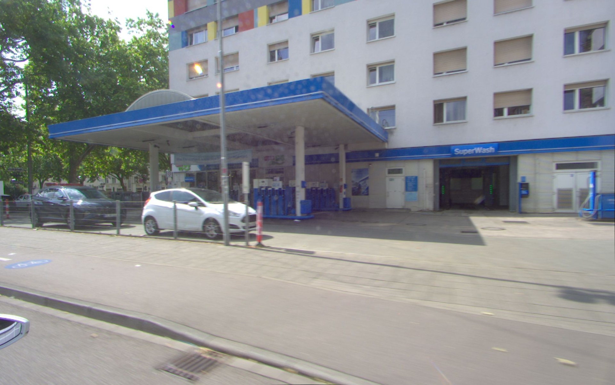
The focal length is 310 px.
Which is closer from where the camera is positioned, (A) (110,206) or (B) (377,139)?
(A) (110,206)

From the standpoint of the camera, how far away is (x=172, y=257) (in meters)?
6.82

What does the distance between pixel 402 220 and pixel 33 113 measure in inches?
1664

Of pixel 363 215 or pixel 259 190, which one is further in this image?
pixel 363 215

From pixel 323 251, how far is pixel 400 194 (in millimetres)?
14340

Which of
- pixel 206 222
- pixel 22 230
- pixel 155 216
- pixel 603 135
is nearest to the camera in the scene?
pixel 206 222

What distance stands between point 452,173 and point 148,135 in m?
22.4

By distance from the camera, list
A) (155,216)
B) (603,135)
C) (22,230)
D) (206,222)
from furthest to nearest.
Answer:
(603,135) > (22,230) > (155,216) > (206,222)

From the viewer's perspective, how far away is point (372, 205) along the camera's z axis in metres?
21.1

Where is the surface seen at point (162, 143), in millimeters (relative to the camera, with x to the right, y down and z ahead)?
(-9224, -3348, 19967)

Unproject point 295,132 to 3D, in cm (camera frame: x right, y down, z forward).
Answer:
(-67, -333, 1646)

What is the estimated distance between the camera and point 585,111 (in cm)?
1608

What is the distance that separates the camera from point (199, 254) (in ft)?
23.0

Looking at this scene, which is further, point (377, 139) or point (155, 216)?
point (377, 139)

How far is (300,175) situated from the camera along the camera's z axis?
15.2 meters

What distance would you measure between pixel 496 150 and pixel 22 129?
3699 cm

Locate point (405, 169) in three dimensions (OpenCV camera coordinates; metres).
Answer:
(6.21, -1.79, 20.10)

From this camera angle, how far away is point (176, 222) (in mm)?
8928

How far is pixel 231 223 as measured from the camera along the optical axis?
8847mm

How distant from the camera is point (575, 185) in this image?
16497mm

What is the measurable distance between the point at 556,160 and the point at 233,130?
56.7 feet

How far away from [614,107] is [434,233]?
1299cm

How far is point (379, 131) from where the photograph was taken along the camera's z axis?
18063 mm
